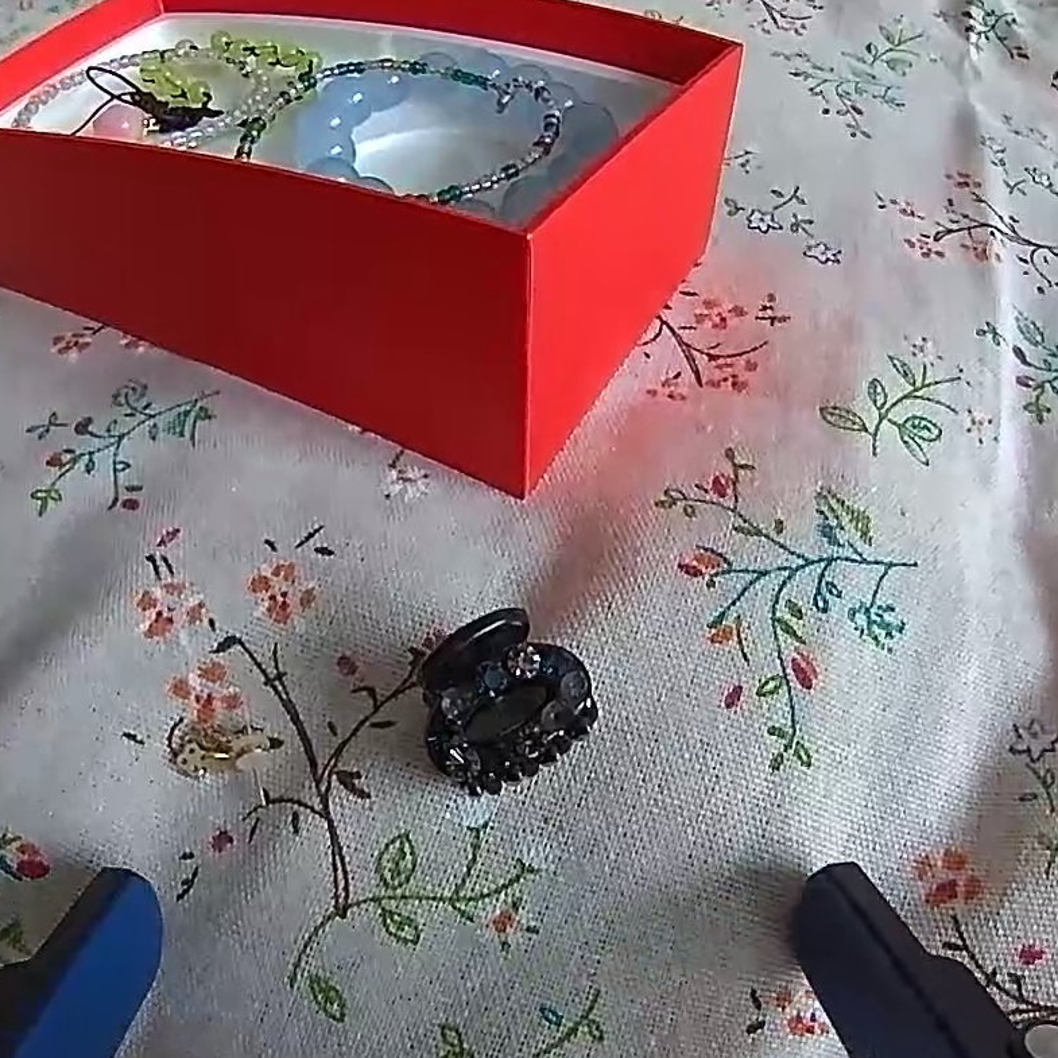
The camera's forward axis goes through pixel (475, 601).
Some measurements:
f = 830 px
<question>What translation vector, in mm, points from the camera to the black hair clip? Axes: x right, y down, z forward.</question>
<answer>(3, 7, 107)</answer>
